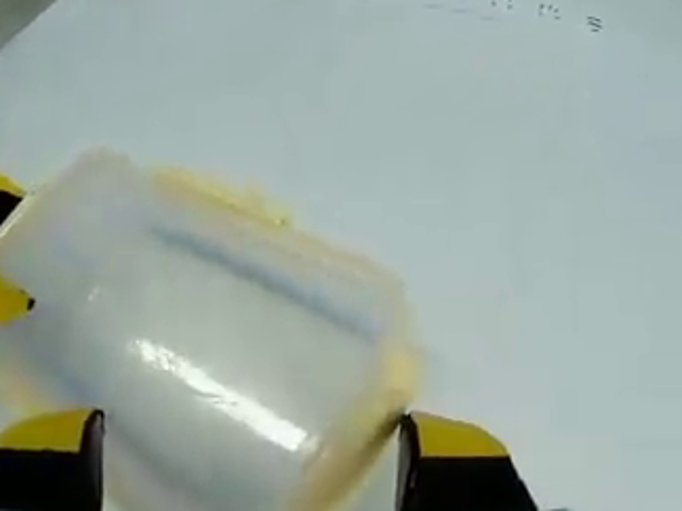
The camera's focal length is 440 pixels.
### which of the point at (493, 207) and the point at (392, 463) does the camera see from farther away
point at (493, 207)

### Can you tell if the point at (1, 421) is more than 14 inches away from the camera?
no

### I want to know how far the point at (523, 160) is from the camera. Use inches. Just the number.
9.4

### camera-to-point at (464, 51) minus camera-to-point at (560, 352)? Use inches. Just the number.
4.2

### Range to the point at (464, 120)? Use inches. Just the number.
10.2

### Estimate the true distance between the point at (464, 120) and the point at (560, 352). Use inches. Just the number.
5.8

### I'd like to know the distance between the point at (392, 463) and the point at (523, 160). Use inches. Just the number.
6.9

